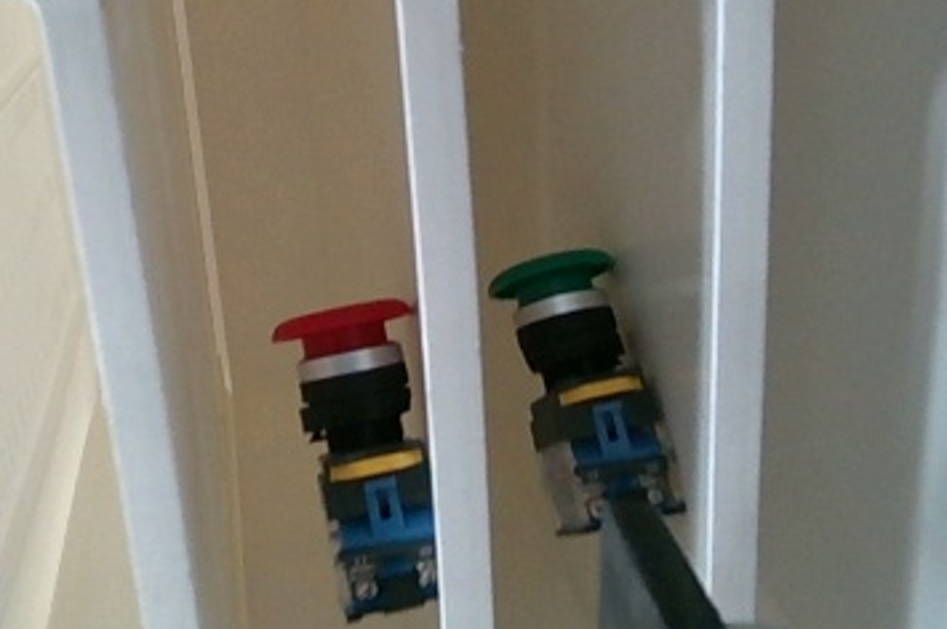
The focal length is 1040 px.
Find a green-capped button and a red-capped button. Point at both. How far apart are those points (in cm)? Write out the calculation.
Green-capped button: at (580, 395), depth ≈ 28.7 cm
Red-capped button: at (358, 449), depth ≈ 27.2 cm
Offset across the image ≈ 6.2 cm
Depth offset = 28.7 - 27.2 = 1.5 cm
Distance = sqrt(offset across the image^2 + depth offset^2) = sqrt(6.2^2 + 1.5^2) = 6.4 cm
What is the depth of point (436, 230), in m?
0.210
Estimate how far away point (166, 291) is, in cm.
21.8
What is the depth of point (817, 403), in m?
0.312
